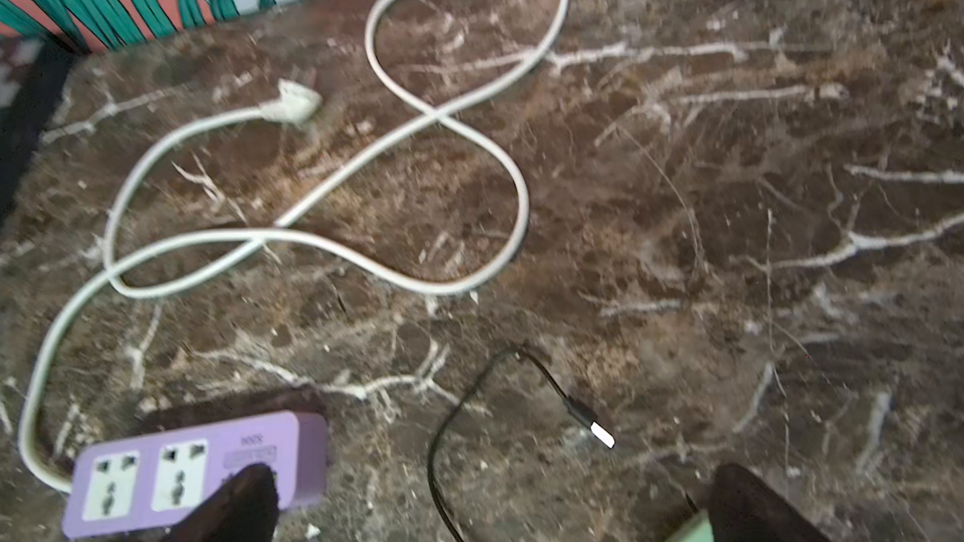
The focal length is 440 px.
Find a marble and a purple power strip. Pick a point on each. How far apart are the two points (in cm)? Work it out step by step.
Marble: at (816, 274), depth ≈ 26.2 cm
Purple power strip: at (142, 479), depth ≈ 27.1 cm
Gap in the image plane ≈ 42.5 cm
Depth gap = 27.1 - 26.2 = 0.9 cm
Straight-line distance = √(gap in the image plane² + depth gap²) = √(42.5² + 0.9²) = 42.5 cm
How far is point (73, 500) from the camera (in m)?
0.275
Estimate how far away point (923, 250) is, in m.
0.255
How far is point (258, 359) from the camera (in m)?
0.319
